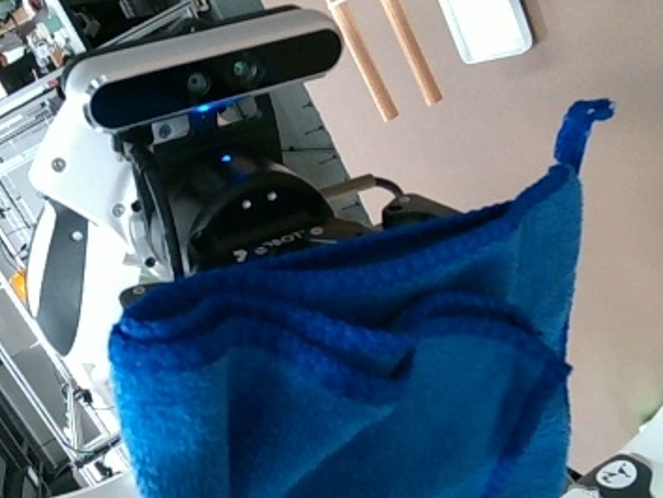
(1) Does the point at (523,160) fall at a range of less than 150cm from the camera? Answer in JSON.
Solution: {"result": true}
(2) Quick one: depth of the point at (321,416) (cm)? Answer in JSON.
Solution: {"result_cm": 14.2}
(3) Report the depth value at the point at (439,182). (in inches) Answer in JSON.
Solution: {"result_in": 40.1}
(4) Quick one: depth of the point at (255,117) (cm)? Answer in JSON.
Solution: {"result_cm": 28.1}
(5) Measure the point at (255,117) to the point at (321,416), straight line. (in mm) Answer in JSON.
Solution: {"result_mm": 164}
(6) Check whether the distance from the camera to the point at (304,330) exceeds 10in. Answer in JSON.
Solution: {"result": false}
